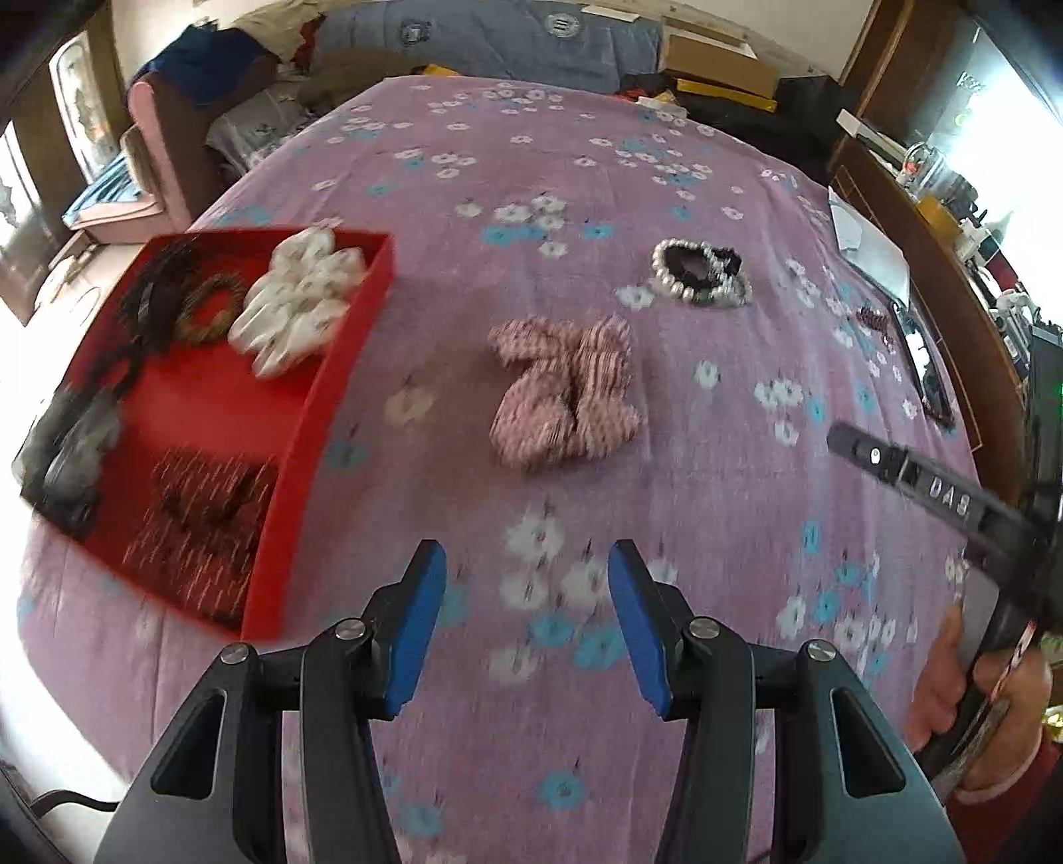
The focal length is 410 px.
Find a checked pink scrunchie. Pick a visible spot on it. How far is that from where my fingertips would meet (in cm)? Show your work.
Where the fingertips would meet: pixel (528, 550), depth ≈ 13.1 cm
Checked pink scrunchie: pixel (566, 409), depth ≈ 18.6 cm
Ahead = object depth - fingertip depth = 18.6 - 13.1 = 5.5 cm
Right of the fingertips ≈ 1.7 cm
Down from the fingertips ≈ -5.1 cm
Total distance = √(ahead² + right² + down²) = √(5.5² + 1.7² + (-5.1)²) = 7.7 cm
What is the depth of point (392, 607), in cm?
8.7
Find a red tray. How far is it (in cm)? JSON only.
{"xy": [193, 397], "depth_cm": 18.5}
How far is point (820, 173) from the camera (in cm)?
84.2
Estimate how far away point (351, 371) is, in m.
0.21
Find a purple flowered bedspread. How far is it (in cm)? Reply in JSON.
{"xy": [522, 199], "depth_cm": 29.5}
